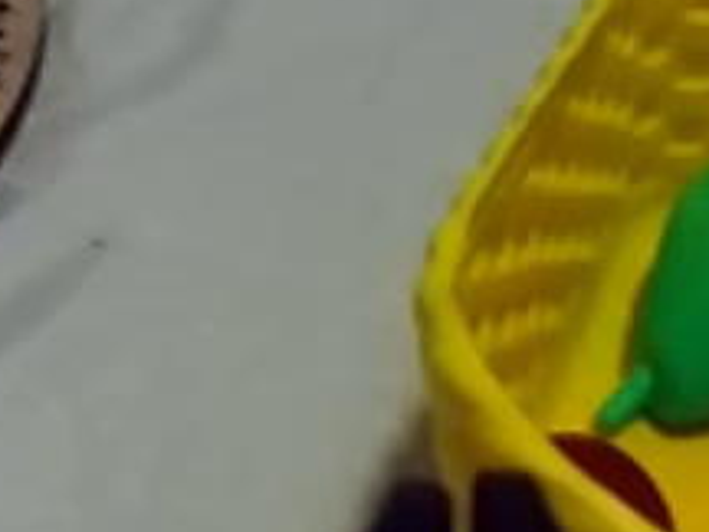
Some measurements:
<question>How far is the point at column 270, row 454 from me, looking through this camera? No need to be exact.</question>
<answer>0.31 m</answer>
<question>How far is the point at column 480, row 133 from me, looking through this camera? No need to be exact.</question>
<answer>0.40 m</answer>
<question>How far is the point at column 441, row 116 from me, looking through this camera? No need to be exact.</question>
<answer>0.40 m</answer>
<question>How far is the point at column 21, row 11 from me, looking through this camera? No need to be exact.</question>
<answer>0.40 m</answer>
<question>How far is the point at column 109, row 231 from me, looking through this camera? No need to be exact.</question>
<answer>0.35 m</answer>
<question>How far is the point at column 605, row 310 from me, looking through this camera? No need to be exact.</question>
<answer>0.34 m</answer>
